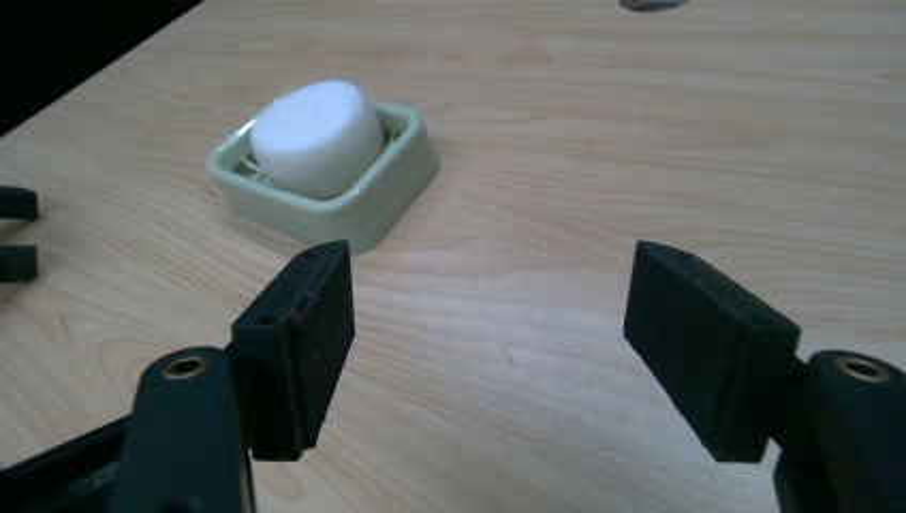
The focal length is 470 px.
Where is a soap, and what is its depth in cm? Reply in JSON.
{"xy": [319, 135], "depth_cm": 22.3}
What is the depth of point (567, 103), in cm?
27.8
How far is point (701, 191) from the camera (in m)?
0.213
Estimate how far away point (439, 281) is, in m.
0.216
